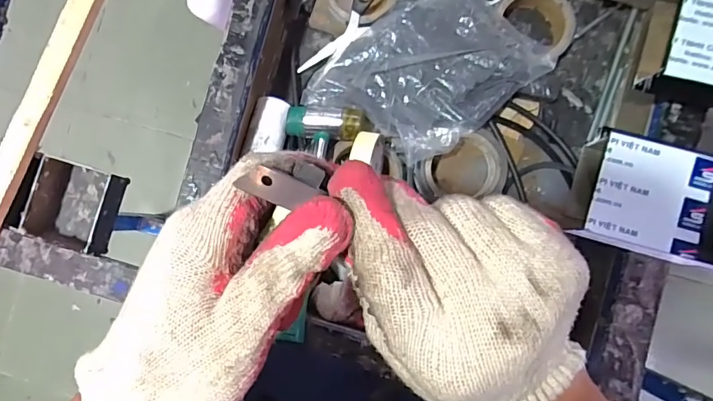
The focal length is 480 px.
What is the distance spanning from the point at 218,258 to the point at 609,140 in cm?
43.0

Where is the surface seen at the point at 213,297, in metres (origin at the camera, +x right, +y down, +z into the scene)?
(-0.060, 0.041, 0.191)

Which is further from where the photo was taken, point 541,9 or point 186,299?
point 541,9

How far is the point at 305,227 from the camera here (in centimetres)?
19.4

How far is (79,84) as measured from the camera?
1.349 m

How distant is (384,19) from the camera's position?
603 mm

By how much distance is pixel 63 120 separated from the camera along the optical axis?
51.40 inches

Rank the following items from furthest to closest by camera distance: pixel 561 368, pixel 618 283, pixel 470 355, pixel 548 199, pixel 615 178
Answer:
1. pixel 548 199
2. pixel 618 283
3. pixel 615 178
4. pixel 561 368
5. pixel 470 355

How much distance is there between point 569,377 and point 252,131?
454mm

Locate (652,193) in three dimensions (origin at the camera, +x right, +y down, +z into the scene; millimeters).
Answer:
(277, -5, 488)

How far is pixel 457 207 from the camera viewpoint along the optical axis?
214mm

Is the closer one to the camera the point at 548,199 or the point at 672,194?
the point at 672,194

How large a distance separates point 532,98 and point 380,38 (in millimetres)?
212

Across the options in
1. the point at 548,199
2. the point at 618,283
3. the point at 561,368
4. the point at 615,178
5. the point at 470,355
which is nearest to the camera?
the point at 470,355

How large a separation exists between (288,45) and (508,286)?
0.536 metres

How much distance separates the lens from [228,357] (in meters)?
0.187

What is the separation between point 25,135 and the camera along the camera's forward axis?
0.509 metres

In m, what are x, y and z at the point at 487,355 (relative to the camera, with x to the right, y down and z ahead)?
(0.048, 0.058, 0.184)

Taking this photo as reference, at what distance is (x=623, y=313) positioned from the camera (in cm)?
53.0

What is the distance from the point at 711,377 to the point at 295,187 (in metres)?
1.542

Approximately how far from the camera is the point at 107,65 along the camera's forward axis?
1371mm

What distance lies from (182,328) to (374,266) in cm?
8.1
